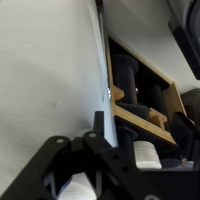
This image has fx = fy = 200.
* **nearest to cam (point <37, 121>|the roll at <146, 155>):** point <37, 121>
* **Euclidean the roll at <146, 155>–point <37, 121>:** 22 centimeters
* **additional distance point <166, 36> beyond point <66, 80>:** 24 centimeters
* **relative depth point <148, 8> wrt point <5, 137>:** 23 centimeters
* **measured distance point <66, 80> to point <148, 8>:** 27 centimeters
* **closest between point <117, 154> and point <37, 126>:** point <117, 154>
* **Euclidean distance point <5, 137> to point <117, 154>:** 9 centimeters
